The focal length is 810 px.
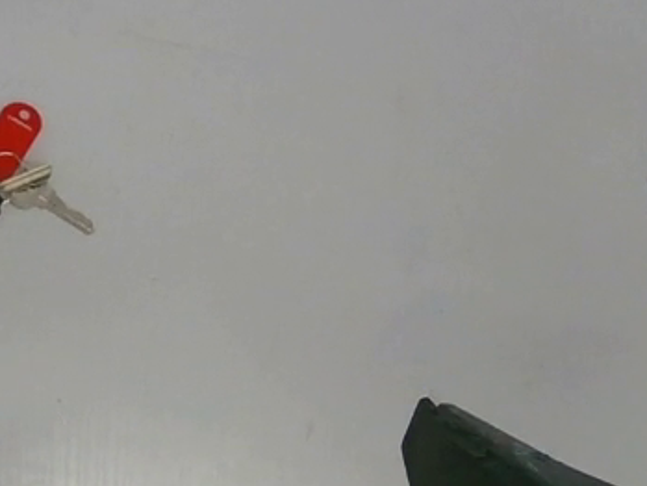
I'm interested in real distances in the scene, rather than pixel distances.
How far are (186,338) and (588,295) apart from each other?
291mm

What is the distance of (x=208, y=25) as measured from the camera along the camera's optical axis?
48.8cm

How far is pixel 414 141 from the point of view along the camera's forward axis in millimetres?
538

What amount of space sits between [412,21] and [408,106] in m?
0.06

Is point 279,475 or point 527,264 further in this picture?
point 527,264

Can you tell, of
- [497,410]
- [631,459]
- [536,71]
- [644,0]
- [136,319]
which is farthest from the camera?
[644,0]

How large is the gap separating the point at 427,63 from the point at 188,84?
17.4 cm

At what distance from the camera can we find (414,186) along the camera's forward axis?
1.732 feet

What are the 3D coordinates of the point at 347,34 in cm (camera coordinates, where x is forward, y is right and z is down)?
(53.7, 1.3, -13.2)

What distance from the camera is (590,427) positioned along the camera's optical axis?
0.54 m

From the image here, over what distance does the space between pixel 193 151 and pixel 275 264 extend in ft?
0.26

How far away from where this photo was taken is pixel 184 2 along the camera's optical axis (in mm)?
485

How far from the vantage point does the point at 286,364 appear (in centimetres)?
44.9

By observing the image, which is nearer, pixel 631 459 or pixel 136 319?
pixel 136 319

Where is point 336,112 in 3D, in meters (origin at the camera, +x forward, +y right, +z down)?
(0.515, 0.006, -0.080)

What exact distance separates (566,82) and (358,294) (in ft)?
0.81

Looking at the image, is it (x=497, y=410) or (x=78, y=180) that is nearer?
(x=78, y=180)

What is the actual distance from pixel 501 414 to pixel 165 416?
217mm

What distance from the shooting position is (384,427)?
46.8 centimetres

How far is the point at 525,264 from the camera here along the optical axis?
1.819 ft

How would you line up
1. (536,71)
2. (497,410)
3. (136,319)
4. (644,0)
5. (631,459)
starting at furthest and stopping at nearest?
1. (644,0)
2. (536,71)
3. (631,459)
4. (497,410)
5. (136,319)

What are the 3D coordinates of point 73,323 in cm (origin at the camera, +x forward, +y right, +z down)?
(39.6, -12.7, 4.1)

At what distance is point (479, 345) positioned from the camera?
1.698 feet
